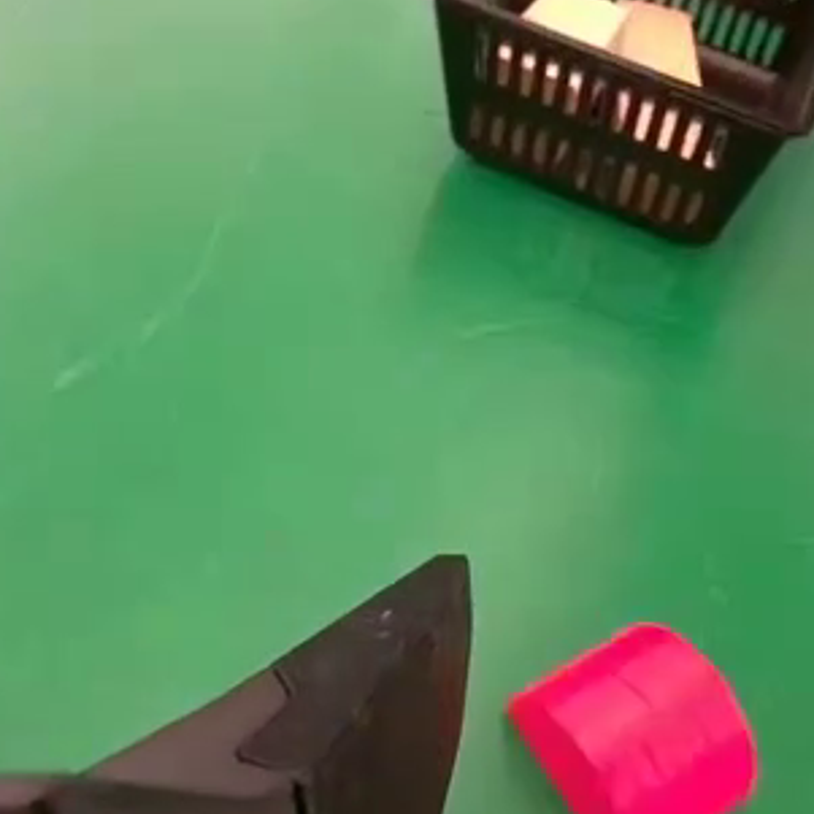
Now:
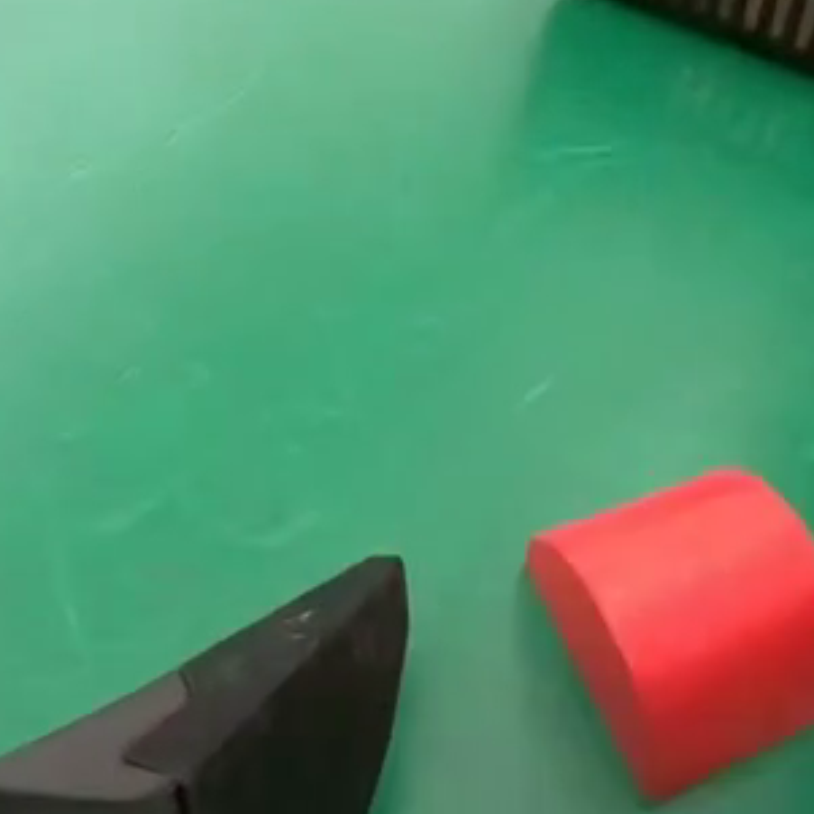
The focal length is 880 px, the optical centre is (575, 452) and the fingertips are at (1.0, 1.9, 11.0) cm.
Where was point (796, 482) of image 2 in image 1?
[697, 628]
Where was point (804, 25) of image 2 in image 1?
[668, 205]
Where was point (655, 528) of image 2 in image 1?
[608, 675]
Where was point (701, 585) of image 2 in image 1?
[648, 717]
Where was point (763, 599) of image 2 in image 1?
[693, 726]
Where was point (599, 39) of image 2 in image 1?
[493, 211]
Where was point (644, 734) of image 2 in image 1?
out of view
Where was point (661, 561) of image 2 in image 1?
[616, 702]
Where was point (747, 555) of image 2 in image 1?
[679, 692]
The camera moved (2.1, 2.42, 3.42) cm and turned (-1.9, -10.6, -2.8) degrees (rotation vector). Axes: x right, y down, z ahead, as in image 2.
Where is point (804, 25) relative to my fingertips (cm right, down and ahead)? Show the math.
Match in image 1: (668, 205)
Lens distortion: small
Without the rotation = (668, 205) rotated by (1.9, 10.6, 2.8) degrees = (853, 172)
Parallax in y = 172 − 25 = 147 px
Pixels from centre = 172 − 452 = -280 px
Depth = (focal length × move down − pixels from centre × move ahead) / parallax = (880 × 2.42 − (-280) × 3.42) / 147 = (2129.6 − (-957.6)) / 147 = 3087.2 / 147 = 21.0 cm
Right of the camera = (x − centre x) × depth / focal length = (804 − 575) × 21.0 / 880 = 5.5 cm
Down from the camera = (y − centre y) × depth / focal length = (25 − 452) × 21.0 / 880 = -10.2 cm
Offset = (right, down, depth) − fingertips = (5.5, -10.2, 21.0) − (1.0, 1.9, 11.0) = (4.5, -12.1, 10.0) cm
If I closed now, would that point be between the fingertips? no
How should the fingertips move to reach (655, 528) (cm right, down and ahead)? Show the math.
Match in image 1: (608, 675)
Lens distortion: small
Without the rotation = (608, 675) rotated by (1.9, 10.6, 2.8) degrees = (763, 654)
Parallax in y = 654 − 528 = 126 px
Pixels from centre = 654 − 452 = 202 px
Depth = (focal length × move down − pixels from centre × move ahead) / parallax = (880 × 2.42 − 202 × 3.42) / 126 = (2129.6 − 690.84) / 126 = 1438.76 / 126 = 11.4 cm
Right of the camera = (x − centre x) × depth / focal length = (655 − 575) × 11.4 / 880 = 1.0 cm
Down from the camera = (y − centre y) × depth / focal length = (528 − 452) × 11.4 / 880 = 1.0 cm
Offset = (right, down, depth) − fingertips = (1.0, 1.0, 11.4) − (1.0, 1.9, 11.0) = (0.0, -0.9, 0.4) cm
If I closed now, would that point be between the fingertips? maybe
